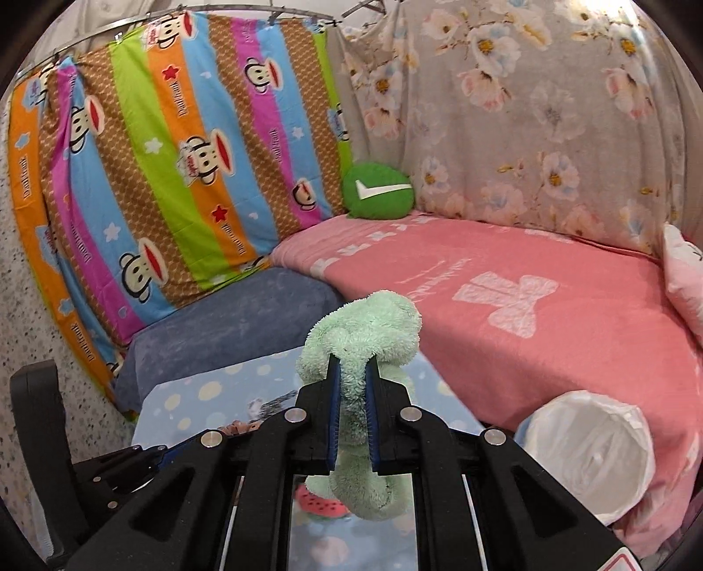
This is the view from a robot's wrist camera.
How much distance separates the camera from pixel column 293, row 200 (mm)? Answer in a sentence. Seen from the camera, pixel column 293, row 200 lies at a depth of 1099 mm.
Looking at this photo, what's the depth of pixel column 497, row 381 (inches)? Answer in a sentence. The camera sees pixel column 497, row 381 at a depth of 18.9 in.
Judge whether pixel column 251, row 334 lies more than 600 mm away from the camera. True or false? true
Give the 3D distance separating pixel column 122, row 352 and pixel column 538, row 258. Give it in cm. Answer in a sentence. In the real scene, pixel column 122, row 352 and pixel column 538, row 258 are separated by 151.2 cm, point to point.
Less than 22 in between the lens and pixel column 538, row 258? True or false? false
